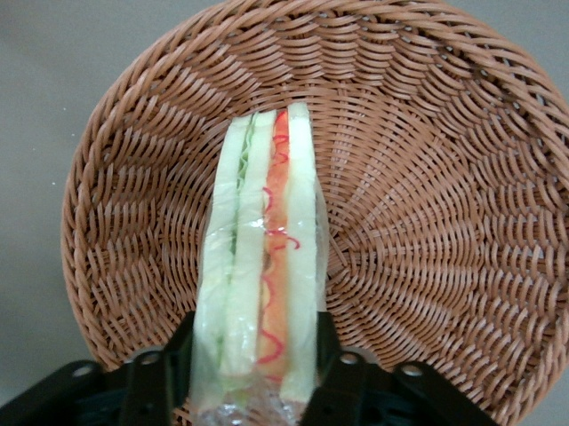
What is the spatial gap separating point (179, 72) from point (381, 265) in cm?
16.8

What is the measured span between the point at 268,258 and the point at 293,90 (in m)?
0.115

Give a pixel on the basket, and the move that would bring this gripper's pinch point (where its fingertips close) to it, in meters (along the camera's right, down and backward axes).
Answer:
(444, 222), offset (0.111, -0.049, -0.052)

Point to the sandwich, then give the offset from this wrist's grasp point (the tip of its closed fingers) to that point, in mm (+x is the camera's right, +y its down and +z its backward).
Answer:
(259,266), offset (1, -32, 22)

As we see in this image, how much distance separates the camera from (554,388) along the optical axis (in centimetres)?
25.7

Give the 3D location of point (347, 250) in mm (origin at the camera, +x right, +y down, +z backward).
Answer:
(40, 22, -230)

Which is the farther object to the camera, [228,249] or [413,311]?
[413,311]

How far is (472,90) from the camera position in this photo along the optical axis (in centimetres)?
17.4

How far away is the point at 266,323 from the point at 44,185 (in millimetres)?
212

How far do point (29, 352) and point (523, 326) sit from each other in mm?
358

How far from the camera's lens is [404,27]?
163 mm

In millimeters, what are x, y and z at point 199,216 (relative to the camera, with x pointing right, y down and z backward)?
(-59, 0, -232)

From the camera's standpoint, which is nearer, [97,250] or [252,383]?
[252,383]

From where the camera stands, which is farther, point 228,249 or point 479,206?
point 479,206

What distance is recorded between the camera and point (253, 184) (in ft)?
0.547

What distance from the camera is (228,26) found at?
0.535 feet

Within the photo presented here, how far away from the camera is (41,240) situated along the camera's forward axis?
25.5 cm

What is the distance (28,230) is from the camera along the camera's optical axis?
254 mm

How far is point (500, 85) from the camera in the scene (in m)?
0.163
